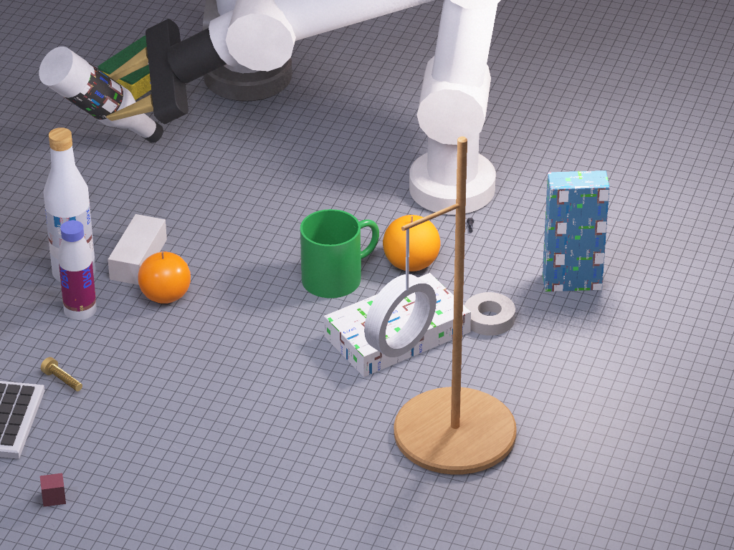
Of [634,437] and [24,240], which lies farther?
[24,240]

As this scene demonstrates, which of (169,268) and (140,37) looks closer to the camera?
(169,268)

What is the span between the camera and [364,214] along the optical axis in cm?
344.6

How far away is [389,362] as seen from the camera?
318.4 cm

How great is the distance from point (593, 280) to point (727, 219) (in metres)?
0.258

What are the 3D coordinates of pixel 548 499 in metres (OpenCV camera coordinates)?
(0.224, 0.277, 2.994)

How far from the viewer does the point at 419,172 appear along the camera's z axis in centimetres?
346.6

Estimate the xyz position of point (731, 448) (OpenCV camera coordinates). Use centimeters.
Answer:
(46.0, 22.0, 306.4)

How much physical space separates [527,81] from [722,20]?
1.178ft

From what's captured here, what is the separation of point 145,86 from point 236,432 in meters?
0.777

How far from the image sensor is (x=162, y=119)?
11.102 feet

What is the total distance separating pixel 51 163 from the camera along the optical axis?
10.583 ft

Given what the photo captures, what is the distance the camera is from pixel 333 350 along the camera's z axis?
3.215 m

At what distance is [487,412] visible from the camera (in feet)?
10.162

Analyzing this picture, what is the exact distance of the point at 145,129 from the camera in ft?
11.534

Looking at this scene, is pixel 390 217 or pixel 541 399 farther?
pixel 390 217

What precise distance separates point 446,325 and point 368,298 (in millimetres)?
114

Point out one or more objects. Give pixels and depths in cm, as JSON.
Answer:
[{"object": "box", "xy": [575, 230], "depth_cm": 324.5}]
